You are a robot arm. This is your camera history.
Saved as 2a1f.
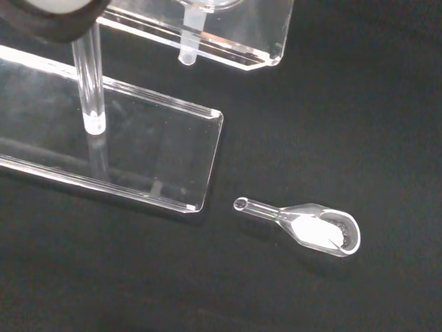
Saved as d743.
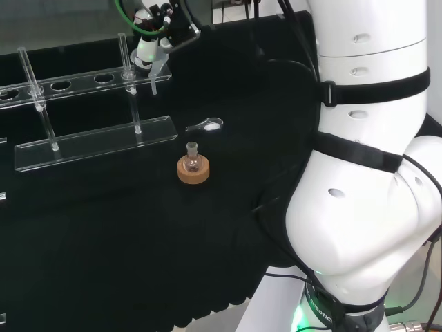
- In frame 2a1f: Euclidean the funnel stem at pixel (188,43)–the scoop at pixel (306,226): 21.3 centimeters
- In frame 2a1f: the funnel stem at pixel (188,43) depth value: 17.7 centimeters
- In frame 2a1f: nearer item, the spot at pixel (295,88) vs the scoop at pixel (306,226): the scoop at pixel (306,226)
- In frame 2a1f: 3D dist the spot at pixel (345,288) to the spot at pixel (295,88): 18.7 centimeters
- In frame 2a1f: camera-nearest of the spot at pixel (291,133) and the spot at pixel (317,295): the spot at pixel (317,295)
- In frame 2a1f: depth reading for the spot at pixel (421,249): 37.0 centimeters
